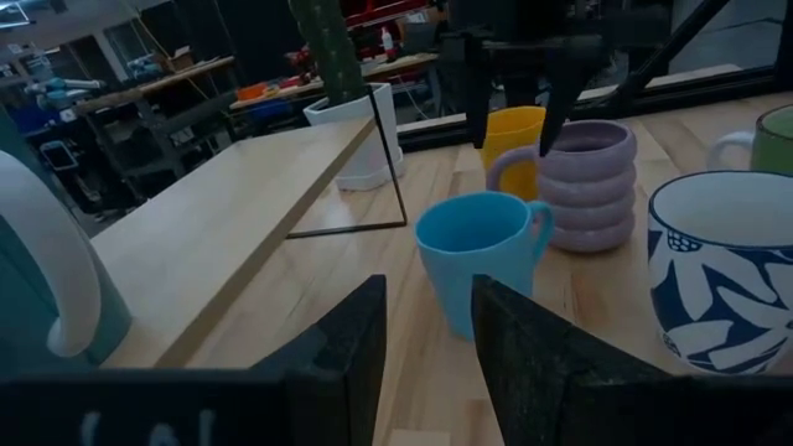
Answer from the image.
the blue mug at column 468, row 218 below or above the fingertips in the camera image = above
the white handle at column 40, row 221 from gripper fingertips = 133 millimeters
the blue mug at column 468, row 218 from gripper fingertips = 236 millimeters
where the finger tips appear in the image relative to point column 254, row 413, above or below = above
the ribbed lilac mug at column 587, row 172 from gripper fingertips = 278 millimeters
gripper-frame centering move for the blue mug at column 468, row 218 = 48 millimeters right and 54 millimeters down
